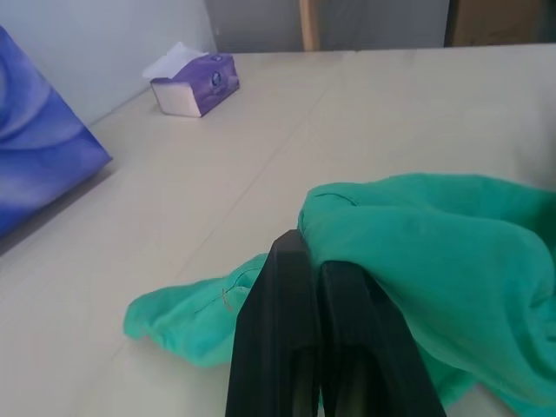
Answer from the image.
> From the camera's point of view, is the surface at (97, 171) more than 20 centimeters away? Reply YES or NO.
YES.
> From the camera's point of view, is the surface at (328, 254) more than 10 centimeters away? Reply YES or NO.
NO.
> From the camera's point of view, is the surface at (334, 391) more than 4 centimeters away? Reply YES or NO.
YES.
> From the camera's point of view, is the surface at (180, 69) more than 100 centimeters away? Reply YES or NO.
NO.
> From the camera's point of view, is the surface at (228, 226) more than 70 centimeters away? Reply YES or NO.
NO.
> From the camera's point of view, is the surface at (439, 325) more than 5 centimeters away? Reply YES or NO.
YES.
